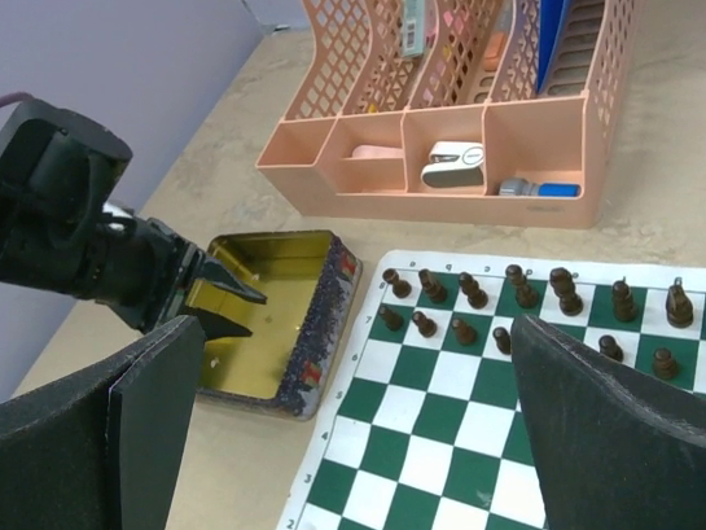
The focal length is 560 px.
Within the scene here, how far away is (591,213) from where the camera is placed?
1.485 feet

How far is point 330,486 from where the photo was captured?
45.1 centimetres

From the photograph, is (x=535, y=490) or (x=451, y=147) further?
(x=451, y=147)

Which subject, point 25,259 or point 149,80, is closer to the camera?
point 25,259

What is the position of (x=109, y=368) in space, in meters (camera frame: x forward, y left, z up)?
(0.104, 0.045, -0.019)

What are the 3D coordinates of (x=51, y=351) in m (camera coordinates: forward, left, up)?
(0.763, 0.409, -0.118)

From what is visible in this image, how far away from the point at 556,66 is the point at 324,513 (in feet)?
1.499

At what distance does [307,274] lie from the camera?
0.589 meters

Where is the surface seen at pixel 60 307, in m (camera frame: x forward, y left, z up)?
(0.816, 0.424, -0.062)

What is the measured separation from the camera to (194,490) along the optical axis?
1.699 ft

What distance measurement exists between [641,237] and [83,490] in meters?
0.442

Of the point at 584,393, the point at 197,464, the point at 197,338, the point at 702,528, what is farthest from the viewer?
the point at 197,464

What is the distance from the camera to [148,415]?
11.1cm

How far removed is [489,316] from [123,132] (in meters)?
0.635

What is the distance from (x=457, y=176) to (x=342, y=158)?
0.126 m

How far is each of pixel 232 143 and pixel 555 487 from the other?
76.8cm

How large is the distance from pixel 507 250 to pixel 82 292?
339 millimetres

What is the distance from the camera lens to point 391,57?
0.634 m

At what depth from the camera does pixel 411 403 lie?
45.5 cm

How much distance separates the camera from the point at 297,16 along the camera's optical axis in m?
0.921

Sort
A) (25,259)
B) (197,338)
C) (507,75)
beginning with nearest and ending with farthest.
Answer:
(197,338), (25,259), (507,75)

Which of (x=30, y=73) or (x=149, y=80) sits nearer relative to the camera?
(x=30, y=73)

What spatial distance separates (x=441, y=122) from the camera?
0.507 meters
